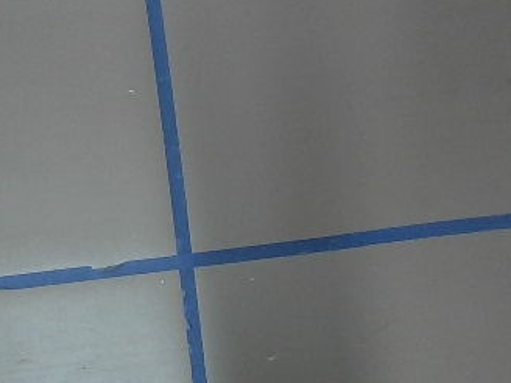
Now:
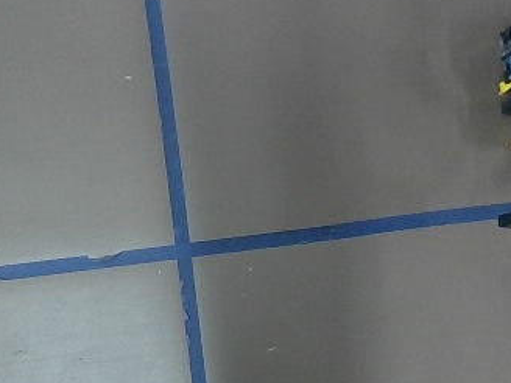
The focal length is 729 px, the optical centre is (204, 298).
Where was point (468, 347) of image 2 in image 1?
[466, 357]
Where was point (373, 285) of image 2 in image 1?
[372, 295]
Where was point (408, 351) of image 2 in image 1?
[408, 360]
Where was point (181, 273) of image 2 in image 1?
[183, 283]
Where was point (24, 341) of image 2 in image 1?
[28, 350]
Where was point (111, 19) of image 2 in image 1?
[115, 34]
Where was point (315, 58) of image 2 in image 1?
[315, 72]
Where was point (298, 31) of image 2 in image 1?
[298, 46]
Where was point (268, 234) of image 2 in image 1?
[269, 245]
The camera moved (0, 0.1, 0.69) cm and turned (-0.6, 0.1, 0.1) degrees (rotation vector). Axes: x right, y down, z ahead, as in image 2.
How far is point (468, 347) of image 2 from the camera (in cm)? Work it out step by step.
Same point in image 1: (466, 357)
Lens distortion: small
Corrected for the turn = (466, 357) rotated by (0.6, -0.1, -0.1) degrees = (464, 349)
Disparity in x = 464 - 468 = -4 px, too small to triangulate
Depth ≈ 49.3 cm
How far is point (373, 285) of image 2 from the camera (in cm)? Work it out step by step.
Same point in image 1: (372, 295)
Lens distortion: small
Corrected for the turn = (372, 295) rotated by (0.6, -0.1, -0.1) degrees = (371, 287)
Disparity in x = 371 - 373 = -2 px, too small to triangulate
Depth ≈ 48.7 cm
